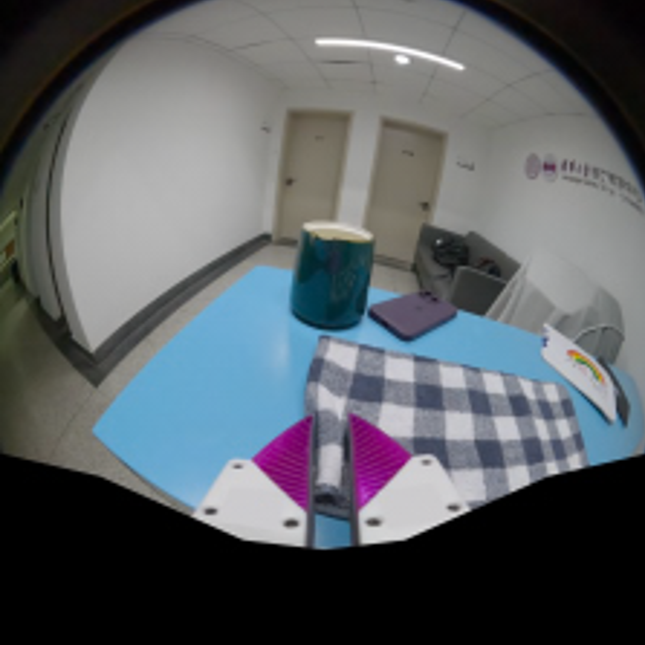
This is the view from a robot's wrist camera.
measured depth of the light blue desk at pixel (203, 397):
201 mm
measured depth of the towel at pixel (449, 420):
194 mm
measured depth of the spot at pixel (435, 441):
176 mm
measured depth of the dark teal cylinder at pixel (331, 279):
281 mm
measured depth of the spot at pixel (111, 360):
1233 mm
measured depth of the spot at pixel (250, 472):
88 mm
